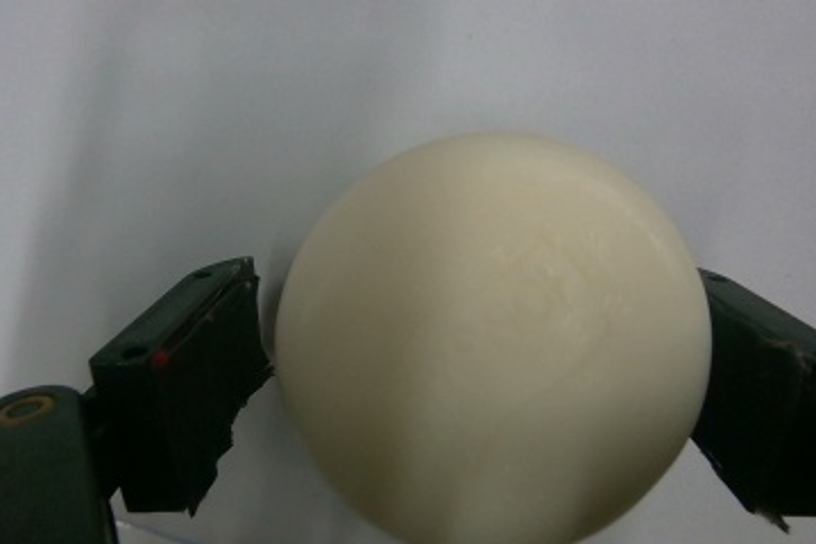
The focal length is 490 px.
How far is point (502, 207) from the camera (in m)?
0.066
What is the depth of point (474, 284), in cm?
6.5
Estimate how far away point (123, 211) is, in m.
0.110
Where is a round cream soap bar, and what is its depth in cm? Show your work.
Pixel: (495, 323)
Opposite edges: (277, 338), (708, 338)
Size in pixels = 708 − 277 = 431 px
Physical size ≈ 6.2 cm
Distance from the camera = focal length × physical size ÷ size in pixels = 490 × 6.2 ÷ 431 = 7.0 cm
